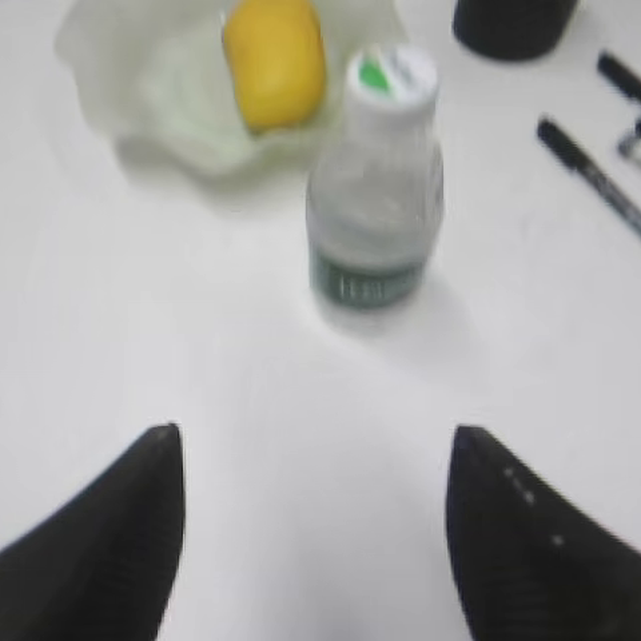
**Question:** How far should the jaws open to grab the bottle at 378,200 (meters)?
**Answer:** 0.053 meters.

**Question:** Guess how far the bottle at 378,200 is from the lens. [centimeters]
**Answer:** 24.8 centimeters.

